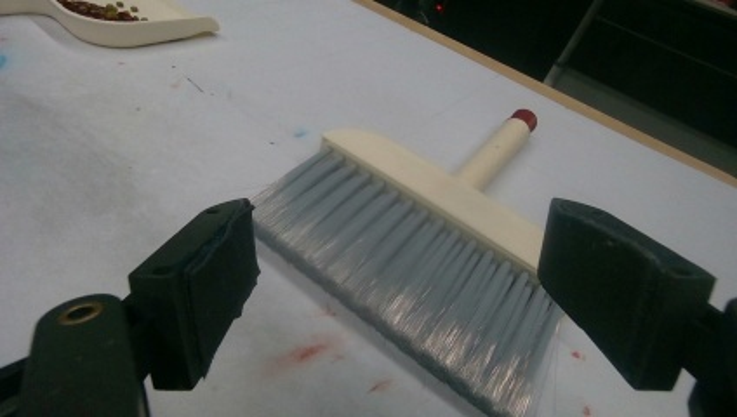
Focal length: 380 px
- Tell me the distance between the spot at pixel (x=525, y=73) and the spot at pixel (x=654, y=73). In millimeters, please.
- Somewhere around 454 mm.
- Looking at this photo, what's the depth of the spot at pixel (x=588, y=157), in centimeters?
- I'd say 32.6 cm.
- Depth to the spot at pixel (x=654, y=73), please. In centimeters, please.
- Roughly 132.6 cm.
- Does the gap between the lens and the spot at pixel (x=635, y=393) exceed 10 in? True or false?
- false
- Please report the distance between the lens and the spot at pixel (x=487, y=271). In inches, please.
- The spot at pixel (x=487, y=271) sits about 7.2 in away.
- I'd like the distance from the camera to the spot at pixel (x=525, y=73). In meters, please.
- I'd say 1.613 m.
